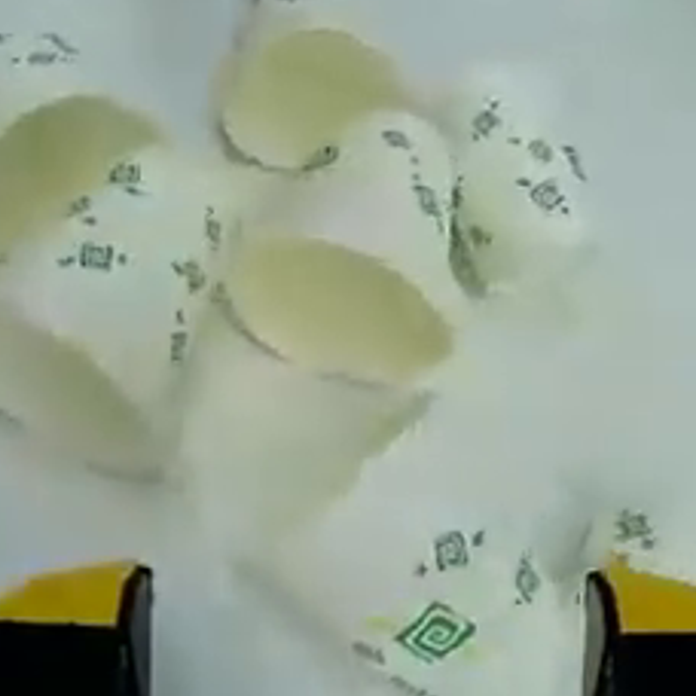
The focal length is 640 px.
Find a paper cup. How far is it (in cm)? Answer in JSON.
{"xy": [343, 288], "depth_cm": 20.4}
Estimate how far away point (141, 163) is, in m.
0.19
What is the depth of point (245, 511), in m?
0.20
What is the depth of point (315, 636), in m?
0.18
